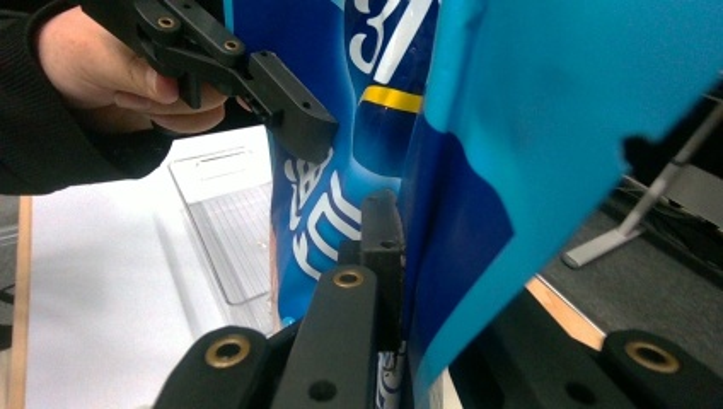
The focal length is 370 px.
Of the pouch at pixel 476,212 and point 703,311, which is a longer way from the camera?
point 703,311
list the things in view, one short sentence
There's a blue printed bag, black gripper parts, a person's hand in a dark sleeve, a clear tray, a white table with wood edging, a grey metal leg and dark carpet.
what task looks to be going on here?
A person and black grippers are handling a blue printed bag above a table, possibly to hold it open or move it.
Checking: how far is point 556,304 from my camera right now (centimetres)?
50.0 centimetres
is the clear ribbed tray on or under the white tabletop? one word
On
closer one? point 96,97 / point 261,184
point 96,97
